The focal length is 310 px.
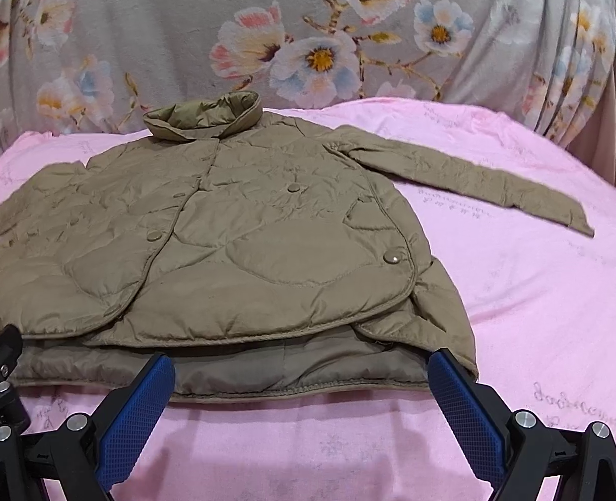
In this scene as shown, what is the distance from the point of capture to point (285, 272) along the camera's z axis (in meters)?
0.20

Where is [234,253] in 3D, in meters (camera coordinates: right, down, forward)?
(-0.051, 0.002, 0.216)

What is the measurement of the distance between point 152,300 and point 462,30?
860 mm

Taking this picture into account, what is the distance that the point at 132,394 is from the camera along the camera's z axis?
7.6 centimetres

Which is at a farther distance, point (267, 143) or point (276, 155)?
point (267, 143)

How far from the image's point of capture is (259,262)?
205 millimetres

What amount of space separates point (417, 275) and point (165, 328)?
161mm

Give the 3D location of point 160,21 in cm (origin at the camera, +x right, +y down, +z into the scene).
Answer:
(-33.3, -53.2, 51.4)

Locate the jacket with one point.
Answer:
(439,312)

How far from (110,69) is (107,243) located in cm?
64.0

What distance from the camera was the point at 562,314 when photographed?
0.628ft

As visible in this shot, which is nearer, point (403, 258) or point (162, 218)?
point (403, 258)

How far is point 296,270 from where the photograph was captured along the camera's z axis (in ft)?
0.65

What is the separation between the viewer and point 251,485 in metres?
0.11

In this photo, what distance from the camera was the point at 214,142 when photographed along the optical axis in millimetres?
504

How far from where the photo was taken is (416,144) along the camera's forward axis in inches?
19.44

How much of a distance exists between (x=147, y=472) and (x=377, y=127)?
0.68 metres

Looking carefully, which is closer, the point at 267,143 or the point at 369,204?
the point at 369,204
